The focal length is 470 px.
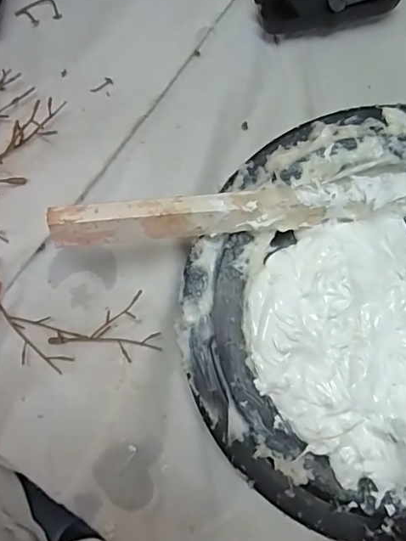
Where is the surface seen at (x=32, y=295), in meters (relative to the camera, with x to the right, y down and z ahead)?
(-0.124, 0.018, 0.362)

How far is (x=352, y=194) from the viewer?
0.928 feet

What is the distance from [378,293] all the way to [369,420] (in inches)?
3.02

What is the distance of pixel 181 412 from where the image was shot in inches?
13.07

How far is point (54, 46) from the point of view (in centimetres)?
39.8

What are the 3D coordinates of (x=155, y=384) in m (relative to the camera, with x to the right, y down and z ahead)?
(-0.032, 0.078, 0.332)

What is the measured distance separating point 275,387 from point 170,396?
0.271ft

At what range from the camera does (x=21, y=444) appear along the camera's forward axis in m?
0.346

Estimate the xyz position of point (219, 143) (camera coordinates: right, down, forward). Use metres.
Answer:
(0.014, -0.099, 0.366)

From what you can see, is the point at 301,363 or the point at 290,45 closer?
the point at 301,363

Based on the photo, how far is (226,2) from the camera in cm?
38.3

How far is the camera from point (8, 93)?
0.394 metres

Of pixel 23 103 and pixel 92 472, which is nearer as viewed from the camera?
pixel 92 472

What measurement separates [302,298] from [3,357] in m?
0.217

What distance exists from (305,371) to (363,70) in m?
0.239

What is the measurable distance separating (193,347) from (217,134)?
16.8cm

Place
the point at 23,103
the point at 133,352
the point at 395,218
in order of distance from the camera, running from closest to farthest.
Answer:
the point at 395,218 < the point at 133,352 < the point at 23,103

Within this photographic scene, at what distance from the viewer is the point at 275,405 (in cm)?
28.6

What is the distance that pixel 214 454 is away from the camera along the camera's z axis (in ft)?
1.074

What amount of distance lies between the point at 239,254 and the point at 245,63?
0.170 meters

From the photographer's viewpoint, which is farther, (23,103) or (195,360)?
(23,103)

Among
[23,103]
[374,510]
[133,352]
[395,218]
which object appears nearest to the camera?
[374,510]

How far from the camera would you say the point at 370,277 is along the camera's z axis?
28.5 centimetres
